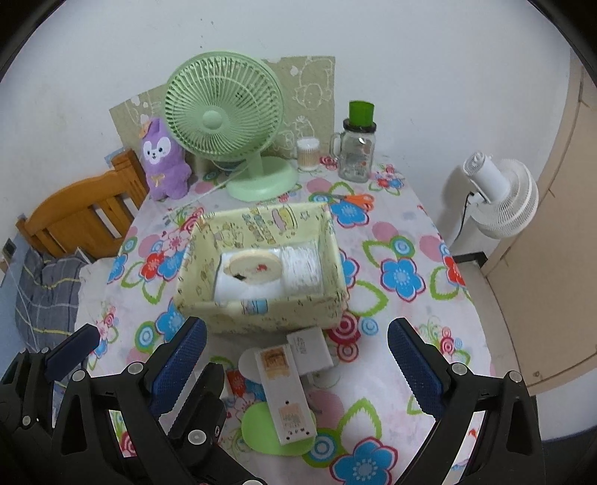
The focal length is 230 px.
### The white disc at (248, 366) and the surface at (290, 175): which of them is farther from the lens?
the surface at (290, 175)

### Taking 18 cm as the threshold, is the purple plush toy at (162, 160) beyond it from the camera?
yes

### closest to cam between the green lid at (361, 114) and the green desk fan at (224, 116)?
the green desk fan

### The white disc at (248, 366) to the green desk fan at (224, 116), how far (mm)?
356 mm

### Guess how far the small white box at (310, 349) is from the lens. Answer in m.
0.266 m

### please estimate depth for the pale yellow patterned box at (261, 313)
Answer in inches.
9.4 in

